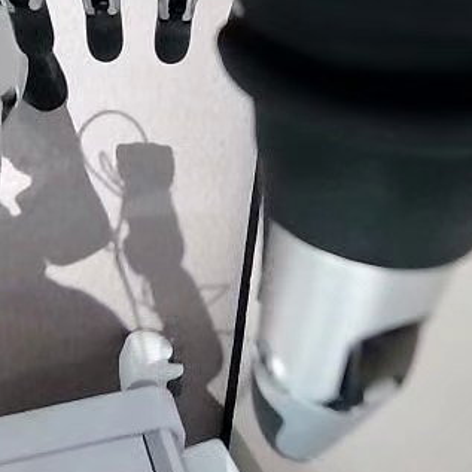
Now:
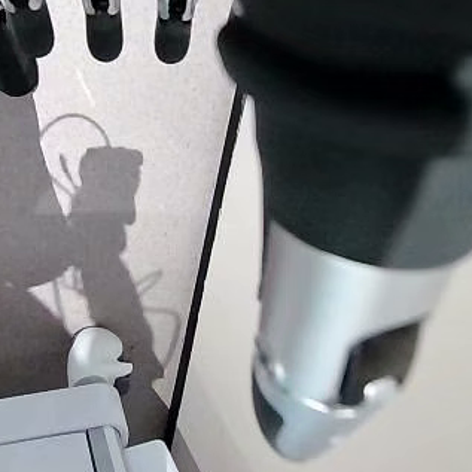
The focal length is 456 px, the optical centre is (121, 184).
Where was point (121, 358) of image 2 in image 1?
[171, 359]
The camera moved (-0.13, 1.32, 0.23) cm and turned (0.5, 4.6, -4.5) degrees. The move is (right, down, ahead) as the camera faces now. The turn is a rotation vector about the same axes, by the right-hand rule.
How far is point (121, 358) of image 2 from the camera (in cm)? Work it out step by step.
In image 1: (171, 359)
Lens distortion: small
With the camera's turn undone = (171, 359) rotated by (-0.5, -4.6, 4.5) degrees = (120, 365)
Parallax in y = 365 − 358 = 7 px, too small to triangulate
Depth by eye ≈ 81.8 cm
